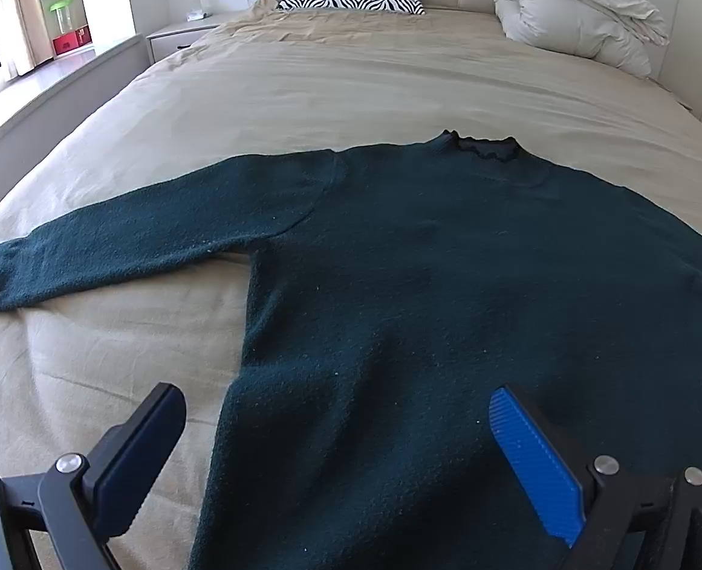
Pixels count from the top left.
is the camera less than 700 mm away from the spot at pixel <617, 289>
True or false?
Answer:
true
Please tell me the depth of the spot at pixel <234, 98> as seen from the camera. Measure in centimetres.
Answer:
52.8 cm
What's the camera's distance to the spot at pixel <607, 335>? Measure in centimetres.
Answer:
24.7 cm
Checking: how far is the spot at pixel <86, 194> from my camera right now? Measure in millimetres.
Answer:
359 mm
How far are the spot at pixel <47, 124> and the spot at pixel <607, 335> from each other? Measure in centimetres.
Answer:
171.1 cm
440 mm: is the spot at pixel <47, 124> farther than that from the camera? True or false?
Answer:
true
